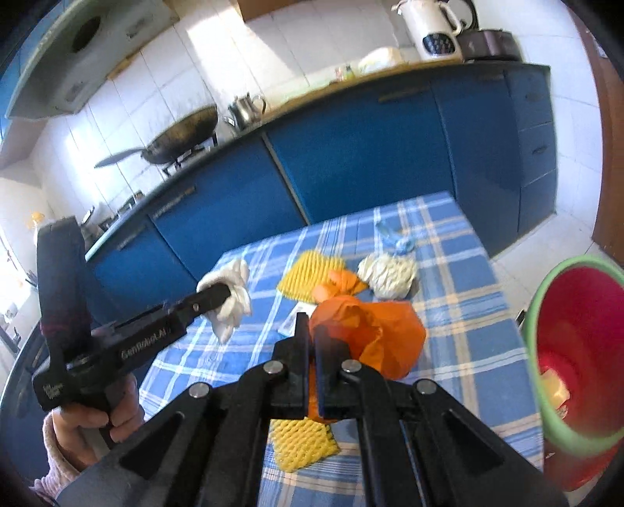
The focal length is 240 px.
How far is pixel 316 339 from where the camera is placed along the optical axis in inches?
3.88

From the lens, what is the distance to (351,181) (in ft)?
1.92

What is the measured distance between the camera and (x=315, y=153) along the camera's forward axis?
53.6 centimetres

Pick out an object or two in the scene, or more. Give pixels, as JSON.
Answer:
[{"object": "orange bag", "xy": [374, 332]}]

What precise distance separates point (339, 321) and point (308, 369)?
1.13 inches

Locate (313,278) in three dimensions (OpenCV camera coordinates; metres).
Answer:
(0.004, 0.028, 0.328)

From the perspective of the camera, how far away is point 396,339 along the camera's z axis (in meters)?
0.12

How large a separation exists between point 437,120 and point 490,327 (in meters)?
0.58

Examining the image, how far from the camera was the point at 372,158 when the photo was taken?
557mm

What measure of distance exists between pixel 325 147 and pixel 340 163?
0.177 feet

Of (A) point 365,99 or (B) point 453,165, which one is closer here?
(A) point 365,99

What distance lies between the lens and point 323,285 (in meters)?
0.29

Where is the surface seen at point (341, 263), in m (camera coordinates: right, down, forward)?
(0.043, 0.008, 0.332)

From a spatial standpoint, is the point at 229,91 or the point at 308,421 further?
the point at 229,91

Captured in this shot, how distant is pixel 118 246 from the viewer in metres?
0.56

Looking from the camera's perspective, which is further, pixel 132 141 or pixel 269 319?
pixel 132 141

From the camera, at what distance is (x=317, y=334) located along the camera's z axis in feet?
0.33

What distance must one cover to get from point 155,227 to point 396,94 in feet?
2.40
